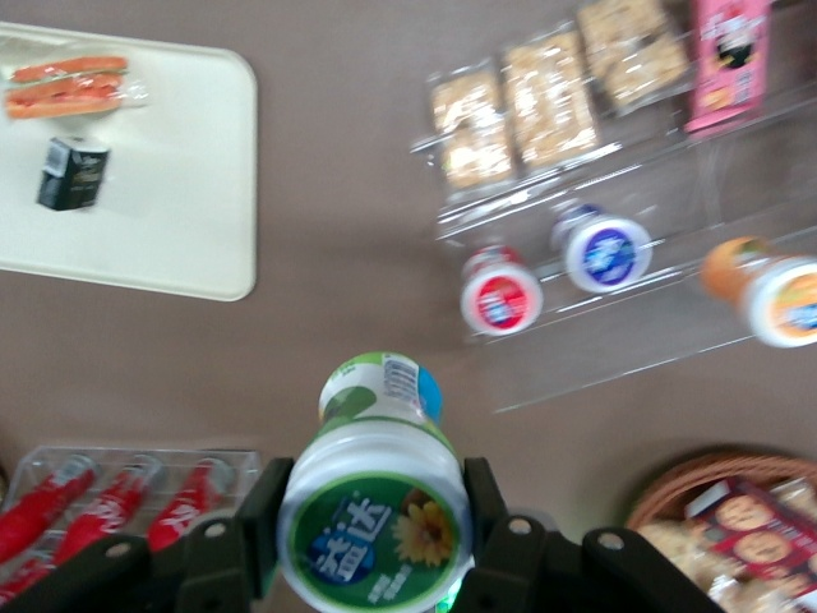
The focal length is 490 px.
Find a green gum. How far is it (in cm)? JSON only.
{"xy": [374, 508], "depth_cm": 12.8}
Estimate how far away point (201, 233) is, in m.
0.56
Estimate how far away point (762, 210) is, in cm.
49.8
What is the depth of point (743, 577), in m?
0.59
